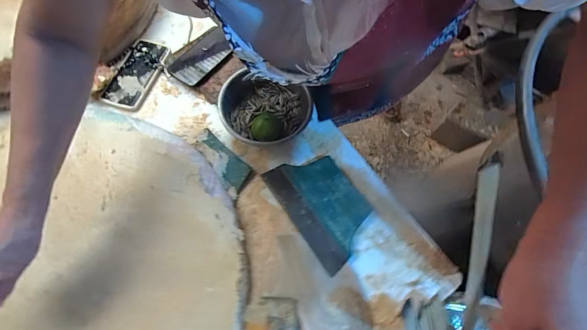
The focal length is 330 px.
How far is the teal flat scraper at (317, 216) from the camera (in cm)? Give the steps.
Edges: (271, 169), (340, 269)
Real size ≈ 20.6 cm
Apparent size = √((340 − 271)² + (269 − 169)²) = 121 px
Distance = focal length × real size ÷ apparent size = 330 × 20.6 ÷ 121 = 56.2 cm
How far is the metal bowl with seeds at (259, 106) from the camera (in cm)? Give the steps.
Edges: (217, 106), (313, 106)
Real size ≈ 17.9 cm
Apparent size = 313 − 217 = 96 px
Distance = focal length × real size ÷ apparent size = 330 × 17.9 ÷ 96 = 61.5 cm
